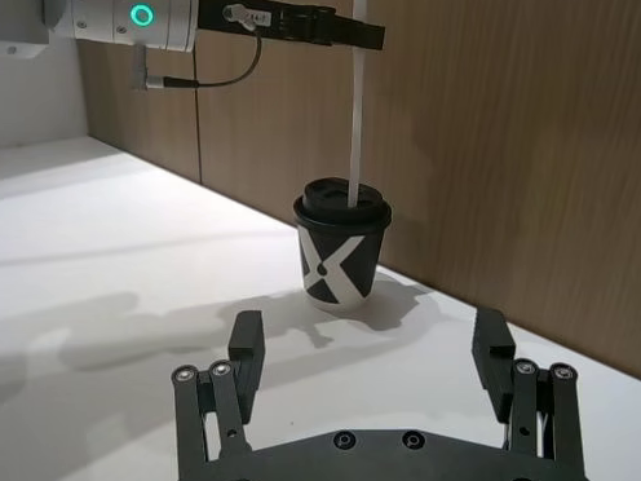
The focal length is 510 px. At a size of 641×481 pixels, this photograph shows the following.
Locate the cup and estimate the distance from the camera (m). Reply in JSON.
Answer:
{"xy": [340, 251], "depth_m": 0.442}

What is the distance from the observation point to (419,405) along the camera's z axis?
1.239 feet

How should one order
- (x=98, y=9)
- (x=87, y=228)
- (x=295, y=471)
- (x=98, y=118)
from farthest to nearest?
(x=98, y=118) > (x=87, y=228) > (x=98, y=9) > (x=295, y=471)

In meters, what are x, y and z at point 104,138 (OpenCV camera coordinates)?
(-0.403, -0.190, 0.952)

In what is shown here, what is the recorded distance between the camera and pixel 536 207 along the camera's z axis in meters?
0.426

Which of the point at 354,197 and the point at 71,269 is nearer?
the point at 354,197

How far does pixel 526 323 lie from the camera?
1.534 ft

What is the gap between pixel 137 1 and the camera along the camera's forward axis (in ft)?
1.019

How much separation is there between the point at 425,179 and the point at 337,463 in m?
0.408

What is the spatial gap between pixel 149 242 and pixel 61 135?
19.64 inches

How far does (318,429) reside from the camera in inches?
13.92

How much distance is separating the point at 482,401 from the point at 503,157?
0.202m

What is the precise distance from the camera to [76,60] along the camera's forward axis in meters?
0.930

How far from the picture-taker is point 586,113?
0.375 m

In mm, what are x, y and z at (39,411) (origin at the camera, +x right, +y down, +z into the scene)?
(-192, 117, 356)

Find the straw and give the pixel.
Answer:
(359, 76)

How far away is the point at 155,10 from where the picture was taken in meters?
0.316

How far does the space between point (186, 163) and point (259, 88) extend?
0.723ft

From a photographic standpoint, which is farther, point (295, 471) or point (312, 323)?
point (312, 323)
